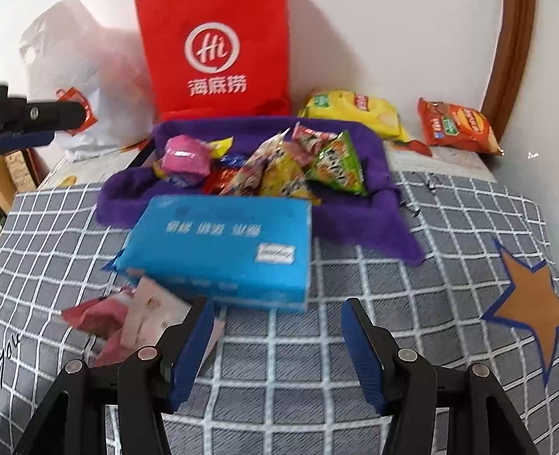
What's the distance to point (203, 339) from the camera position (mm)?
Somewhere near 91 mm.
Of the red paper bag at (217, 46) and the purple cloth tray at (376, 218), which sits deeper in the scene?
The red paper bag sits farther back.
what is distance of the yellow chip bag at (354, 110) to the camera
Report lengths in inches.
Approximately 15.8 in.
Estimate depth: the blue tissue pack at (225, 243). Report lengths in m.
0.194 m, roughly.
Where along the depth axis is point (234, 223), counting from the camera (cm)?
The depth is 20.6 cm.
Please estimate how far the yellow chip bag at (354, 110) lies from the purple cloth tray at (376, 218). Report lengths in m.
Somewhere around 0.249 m.
